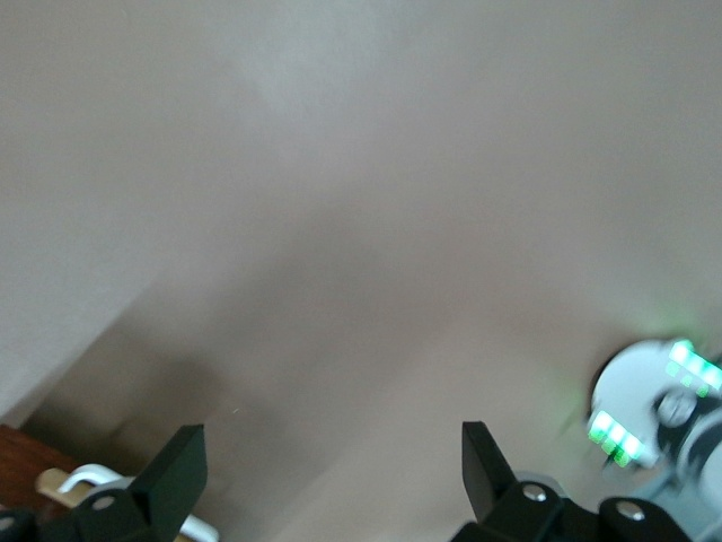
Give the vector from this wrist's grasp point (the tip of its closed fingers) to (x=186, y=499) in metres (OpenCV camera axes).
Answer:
(-0.044, 0.010, -0.031)

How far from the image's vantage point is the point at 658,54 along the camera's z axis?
52.9 cm

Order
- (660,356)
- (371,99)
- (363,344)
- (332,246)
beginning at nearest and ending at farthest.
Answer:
(371,99), (332,246), (363,344), (660,356)

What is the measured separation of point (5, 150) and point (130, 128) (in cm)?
12.6

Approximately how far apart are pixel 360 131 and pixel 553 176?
25.5cm

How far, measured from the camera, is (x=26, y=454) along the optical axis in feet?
1.340

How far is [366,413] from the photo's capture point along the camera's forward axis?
2.019 ft

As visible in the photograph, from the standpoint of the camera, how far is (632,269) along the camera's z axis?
2.029ft

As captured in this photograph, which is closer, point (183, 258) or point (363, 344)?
point (183, 258)

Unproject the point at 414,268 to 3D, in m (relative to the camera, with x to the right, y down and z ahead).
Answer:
(0.065, -0.006, 0.561)

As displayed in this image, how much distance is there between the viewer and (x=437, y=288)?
0.574 m

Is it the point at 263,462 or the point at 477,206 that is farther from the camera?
the point at 263,462

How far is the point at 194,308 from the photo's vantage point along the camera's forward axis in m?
0.528

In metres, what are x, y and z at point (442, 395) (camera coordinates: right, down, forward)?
(0.114, 0.177, 0.628)

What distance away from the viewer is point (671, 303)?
64.9 cm

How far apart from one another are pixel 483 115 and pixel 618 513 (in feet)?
1.610

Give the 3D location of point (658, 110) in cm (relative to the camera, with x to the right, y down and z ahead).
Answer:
(37.5, -20.7, 55.1)

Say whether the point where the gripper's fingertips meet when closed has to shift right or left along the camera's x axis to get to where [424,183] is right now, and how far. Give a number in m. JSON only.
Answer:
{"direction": "right", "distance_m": 0.085}

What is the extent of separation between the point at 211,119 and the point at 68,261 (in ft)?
0.749

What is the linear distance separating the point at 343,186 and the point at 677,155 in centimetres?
44.8

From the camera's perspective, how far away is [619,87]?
53.3 cm

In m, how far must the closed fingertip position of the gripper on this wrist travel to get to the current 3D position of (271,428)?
0.474

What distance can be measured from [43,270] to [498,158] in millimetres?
545

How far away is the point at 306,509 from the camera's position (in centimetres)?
65.0

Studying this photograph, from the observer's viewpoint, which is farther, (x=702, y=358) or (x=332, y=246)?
(x=702, y=358)

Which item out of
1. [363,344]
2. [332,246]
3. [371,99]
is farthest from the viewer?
[363,344]

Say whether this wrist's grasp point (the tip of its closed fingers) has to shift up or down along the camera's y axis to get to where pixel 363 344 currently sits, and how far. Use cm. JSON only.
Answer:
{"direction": "down", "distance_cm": 3.6}
